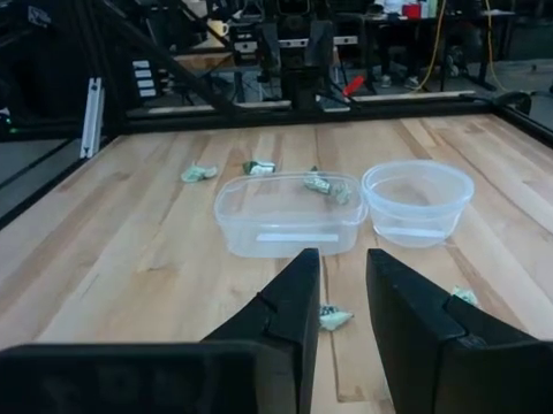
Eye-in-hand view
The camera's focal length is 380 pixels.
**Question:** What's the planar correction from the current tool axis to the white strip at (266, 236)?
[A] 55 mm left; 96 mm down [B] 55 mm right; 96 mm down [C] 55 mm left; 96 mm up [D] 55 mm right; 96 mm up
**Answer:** [A] 55 mm left; 96 mm down

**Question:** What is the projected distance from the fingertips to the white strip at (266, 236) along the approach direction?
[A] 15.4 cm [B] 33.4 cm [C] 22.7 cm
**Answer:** [C] 22.7 cm

